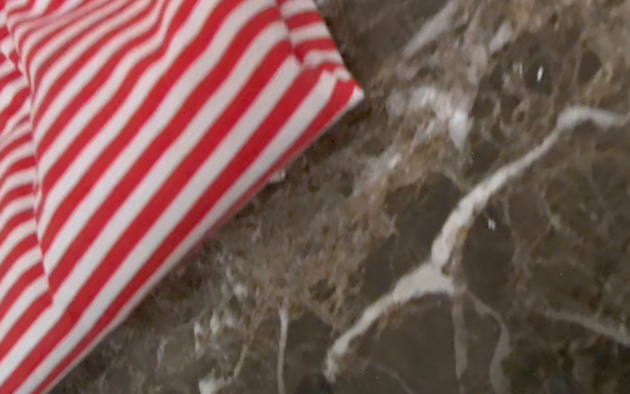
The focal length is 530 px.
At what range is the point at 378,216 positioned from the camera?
15.0cm

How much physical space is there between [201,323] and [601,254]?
12.9 cm

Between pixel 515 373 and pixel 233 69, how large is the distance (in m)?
0.100

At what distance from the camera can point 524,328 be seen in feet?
0.422

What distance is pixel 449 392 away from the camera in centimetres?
14.3

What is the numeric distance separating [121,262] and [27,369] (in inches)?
2.14

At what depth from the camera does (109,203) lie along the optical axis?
16.3cm

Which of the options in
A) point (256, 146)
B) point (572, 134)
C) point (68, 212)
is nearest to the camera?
point (572, 134)

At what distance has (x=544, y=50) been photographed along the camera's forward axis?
0.385 feet

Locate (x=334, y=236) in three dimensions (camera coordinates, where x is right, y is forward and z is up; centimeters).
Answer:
(0.7, 16.0, -1.0)

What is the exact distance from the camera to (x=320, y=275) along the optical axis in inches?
6.45

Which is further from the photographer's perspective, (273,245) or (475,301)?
(273,245)

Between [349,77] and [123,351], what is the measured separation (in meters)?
0.133

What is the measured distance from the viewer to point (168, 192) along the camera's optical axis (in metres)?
0.155

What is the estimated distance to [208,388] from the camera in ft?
0.638

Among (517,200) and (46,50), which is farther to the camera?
(46,50)

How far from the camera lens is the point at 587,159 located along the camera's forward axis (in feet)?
0.376

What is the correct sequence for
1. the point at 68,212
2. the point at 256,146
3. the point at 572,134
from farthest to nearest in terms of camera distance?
the point at 68,212 > the point at 256,146 > the point at 572,134

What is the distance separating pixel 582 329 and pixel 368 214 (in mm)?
62

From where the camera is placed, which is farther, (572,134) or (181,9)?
(181,9)

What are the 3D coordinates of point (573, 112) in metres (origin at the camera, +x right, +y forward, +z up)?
(0.061, 0.115, 0.018)

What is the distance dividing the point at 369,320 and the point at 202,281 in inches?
2.47

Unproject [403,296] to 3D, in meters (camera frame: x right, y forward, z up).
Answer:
(0.025, 0.148, -0.025)
